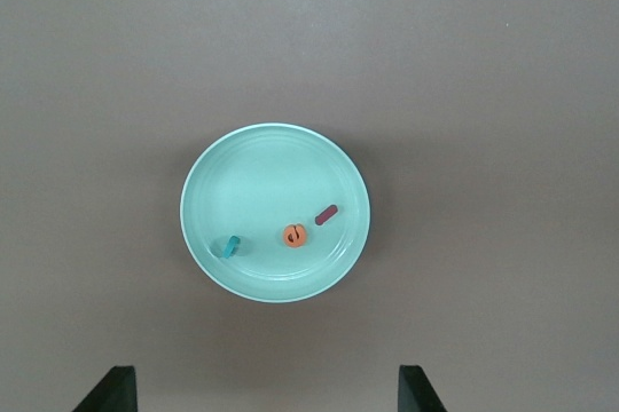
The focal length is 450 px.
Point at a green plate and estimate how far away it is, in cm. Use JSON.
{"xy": [264, 179], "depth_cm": 47.3}
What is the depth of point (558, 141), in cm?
46.4
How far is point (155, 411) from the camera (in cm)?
56.9
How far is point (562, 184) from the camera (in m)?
0.479
